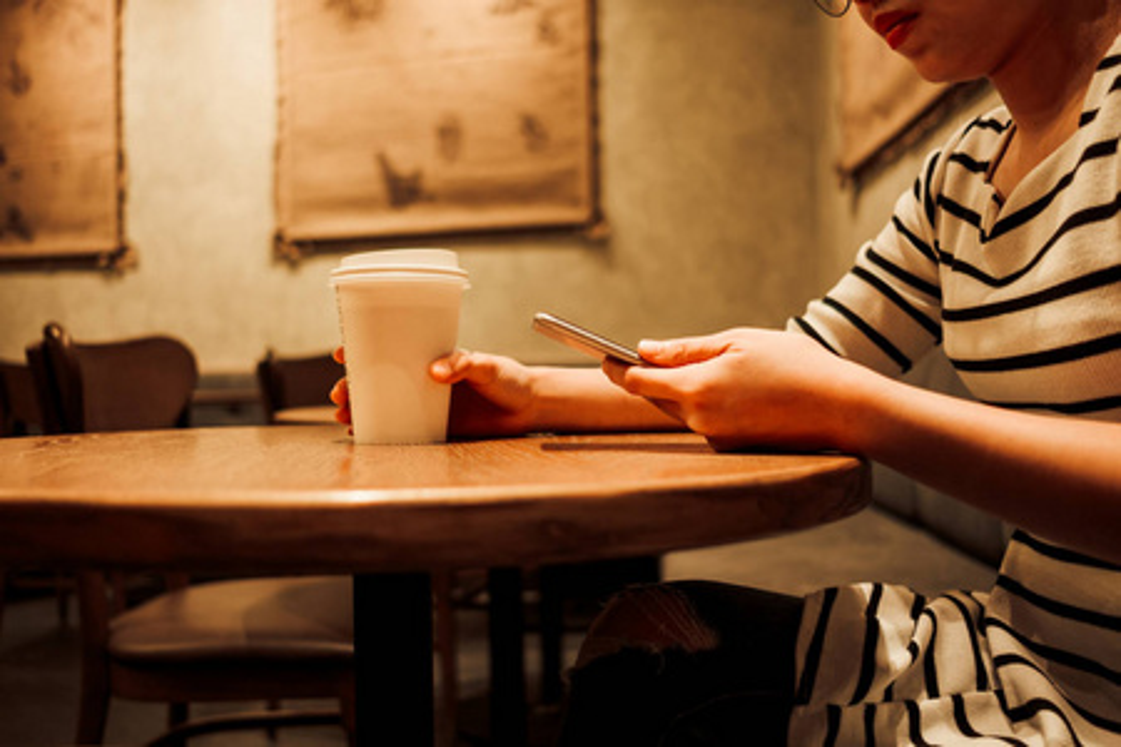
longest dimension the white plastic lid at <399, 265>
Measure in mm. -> 91mm
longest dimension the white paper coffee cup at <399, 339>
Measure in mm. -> 133mm
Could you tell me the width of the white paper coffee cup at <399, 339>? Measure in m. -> 0.078m
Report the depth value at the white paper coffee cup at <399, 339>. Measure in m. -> 0.740m
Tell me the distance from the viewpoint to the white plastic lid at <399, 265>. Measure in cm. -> 73.3cm
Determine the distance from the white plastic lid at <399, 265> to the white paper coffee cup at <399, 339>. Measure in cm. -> 5.1cm
